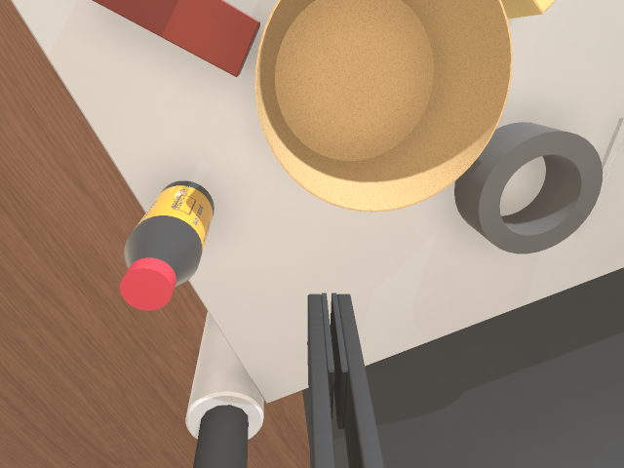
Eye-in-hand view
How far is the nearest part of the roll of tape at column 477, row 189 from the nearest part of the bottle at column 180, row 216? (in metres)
0.235 m.
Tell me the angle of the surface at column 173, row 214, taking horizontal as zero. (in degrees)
90°.
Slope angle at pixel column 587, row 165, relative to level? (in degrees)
0°.
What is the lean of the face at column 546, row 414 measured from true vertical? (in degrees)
0°.
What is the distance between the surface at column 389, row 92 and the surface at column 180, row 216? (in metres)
0.205 m.
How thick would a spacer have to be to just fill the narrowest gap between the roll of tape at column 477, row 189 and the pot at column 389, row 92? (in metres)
0.051 m.
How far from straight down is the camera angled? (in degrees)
26°.
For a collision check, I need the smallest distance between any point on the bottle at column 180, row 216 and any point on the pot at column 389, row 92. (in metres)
0.079 m.
